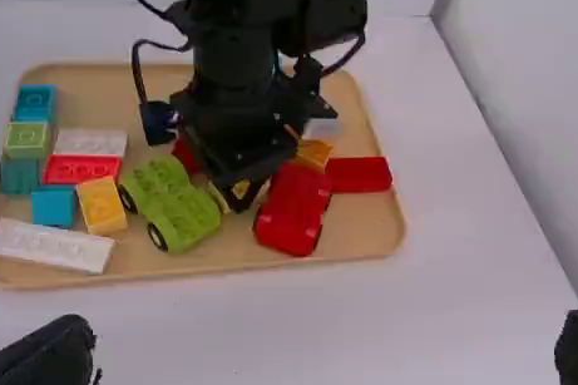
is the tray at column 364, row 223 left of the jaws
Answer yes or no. No
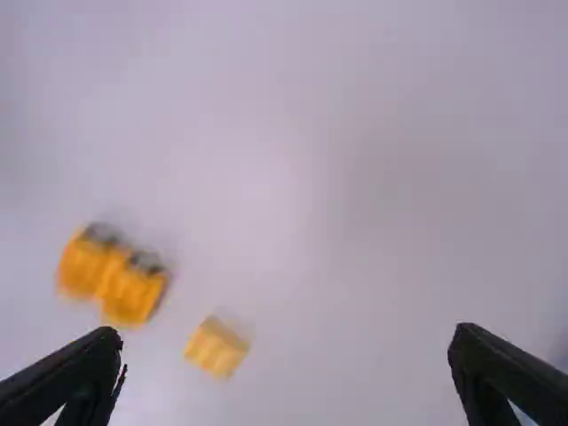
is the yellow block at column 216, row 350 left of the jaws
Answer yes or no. Yes
